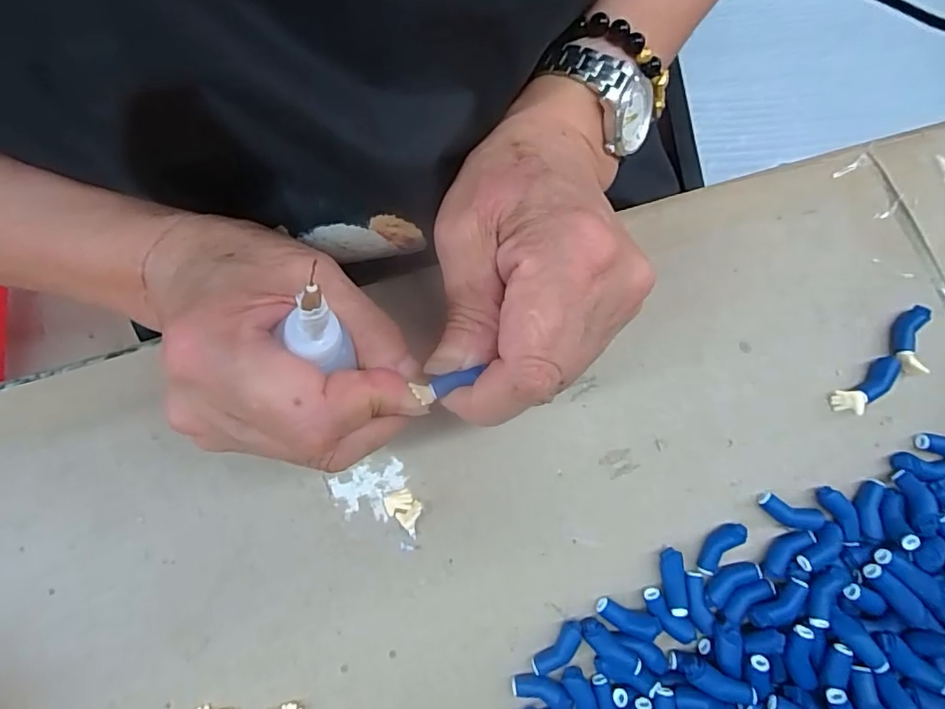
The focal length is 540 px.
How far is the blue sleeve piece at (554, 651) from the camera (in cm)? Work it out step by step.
Opposite edges: (580, 621), (534, 672)
Actual span ≈ 2.7 cm
Span in pixels = √((580 - 534)² + (672 - 621)²) = 69 px
Distance from the camera = focal length × actual span / span in pixels = 540 × 2.7 / 69 = 21.1 cm
